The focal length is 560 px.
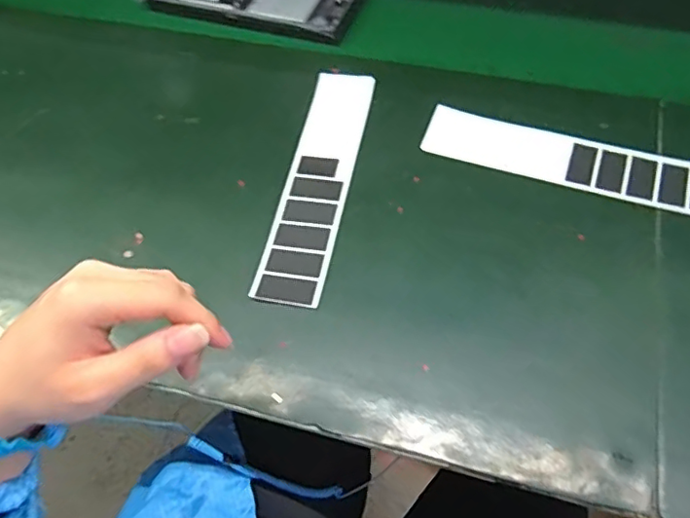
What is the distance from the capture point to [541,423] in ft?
1.319

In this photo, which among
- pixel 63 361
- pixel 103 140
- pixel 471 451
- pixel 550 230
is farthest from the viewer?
pixel 103 140

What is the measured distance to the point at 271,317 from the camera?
461mm

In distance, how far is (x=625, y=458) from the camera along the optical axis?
38.1 cm

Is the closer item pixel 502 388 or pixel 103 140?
pixel 502 388

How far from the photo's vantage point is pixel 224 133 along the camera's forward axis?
0.582 m

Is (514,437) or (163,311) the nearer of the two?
(163,311)

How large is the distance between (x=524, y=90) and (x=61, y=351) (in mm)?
494

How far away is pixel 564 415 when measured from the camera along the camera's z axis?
40.3 cm

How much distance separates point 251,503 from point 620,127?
49.7cm

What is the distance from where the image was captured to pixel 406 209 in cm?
50.2

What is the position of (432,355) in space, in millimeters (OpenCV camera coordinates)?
(68, 75, 433)

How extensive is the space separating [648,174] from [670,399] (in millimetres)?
207

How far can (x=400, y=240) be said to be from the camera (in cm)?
48.7

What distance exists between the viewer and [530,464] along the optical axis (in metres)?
0.387

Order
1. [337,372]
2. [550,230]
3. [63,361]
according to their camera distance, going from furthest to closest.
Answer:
[550,230] → [337,372] → [63,361]

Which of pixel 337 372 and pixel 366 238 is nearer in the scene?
pixel 337 372

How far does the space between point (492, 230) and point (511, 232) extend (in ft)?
0.052

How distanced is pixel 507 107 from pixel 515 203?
4.99 inches

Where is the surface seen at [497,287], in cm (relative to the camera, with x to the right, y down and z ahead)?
(12.6, 2.4, 45.6)

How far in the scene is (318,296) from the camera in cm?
46.9

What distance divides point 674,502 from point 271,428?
381mm

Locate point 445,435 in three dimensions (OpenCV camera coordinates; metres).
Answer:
(0.072, 0.127, 0.399)
